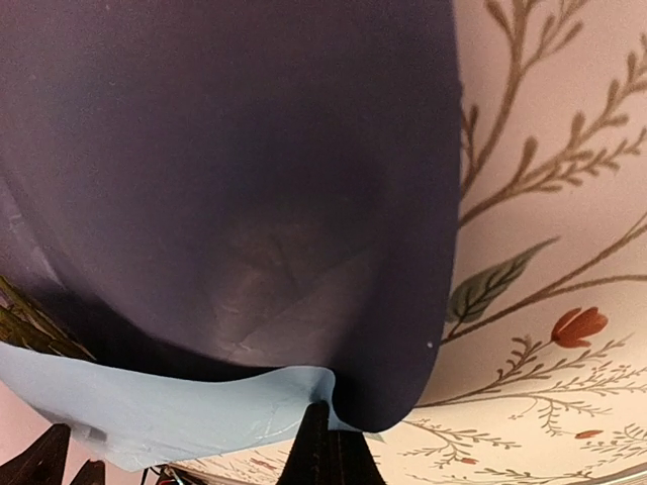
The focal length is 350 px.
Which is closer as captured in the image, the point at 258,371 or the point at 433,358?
the point at 433,358

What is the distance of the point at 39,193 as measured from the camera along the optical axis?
7.8cm

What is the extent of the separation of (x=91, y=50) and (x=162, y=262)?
4.9 centimetres

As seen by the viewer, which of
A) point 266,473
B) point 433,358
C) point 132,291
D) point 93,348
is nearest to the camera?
point 433,358

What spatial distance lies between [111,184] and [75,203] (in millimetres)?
21

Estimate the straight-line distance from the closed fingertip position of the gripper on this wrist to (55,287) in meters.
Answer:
0.12

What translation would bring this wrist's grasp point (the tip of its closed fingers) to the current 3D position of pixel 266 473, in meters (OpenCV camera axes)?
(-0.042, 0.108, 0.105)

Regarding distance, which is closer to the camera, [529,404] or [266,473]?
[529,404]

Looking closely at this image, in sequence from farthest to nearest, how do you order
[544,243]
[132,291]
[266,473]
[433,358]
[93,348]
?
1. [266,473]
2. [93,348]
3. [132,291]
4. [433,358]
5. [544,243]

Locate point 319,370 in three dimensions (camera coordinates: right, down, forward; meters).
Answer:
(-0.001, 0.031, 0.080)

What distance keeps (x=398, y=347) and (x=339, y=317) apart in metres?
0.01

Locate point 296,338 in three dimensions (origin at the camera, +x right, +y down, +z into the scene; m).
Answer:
(-0.006, 0.022, 0.075)

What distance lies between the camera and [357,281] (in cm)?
5.9

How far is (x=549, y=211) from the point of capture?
41 mm

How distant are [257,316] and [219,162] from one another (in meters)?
0.04

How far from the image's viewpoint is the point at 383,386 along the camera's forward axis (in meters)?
0.08

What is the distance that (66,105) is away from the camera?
0.06 m

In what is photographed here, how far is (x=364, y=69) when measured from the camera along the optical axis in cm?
3.7

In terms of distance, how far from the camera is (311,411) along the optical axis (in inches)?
3.35

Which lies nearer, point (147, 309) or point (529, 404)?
point (529, 404)

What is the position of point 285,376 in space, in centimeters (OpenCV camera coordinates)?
(-1.1, 3.6, 8.7)

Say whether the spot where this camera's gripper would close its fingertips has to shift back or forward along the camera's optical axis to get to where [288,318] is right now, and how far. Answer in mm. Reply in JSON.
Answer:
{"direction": "back", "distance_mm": 22}

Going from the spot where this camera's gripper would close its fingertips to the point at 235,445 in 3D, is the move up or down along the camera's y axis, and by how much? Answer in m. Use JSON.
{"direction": "down", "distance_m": 0.048}

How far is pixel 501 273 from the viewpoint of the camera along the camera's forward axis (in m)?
0.05

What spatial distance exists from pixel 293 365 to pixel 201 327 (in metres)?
0.03

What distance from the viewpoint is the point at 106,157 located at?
0.199ft

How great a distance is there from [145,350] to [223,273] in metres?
0.07
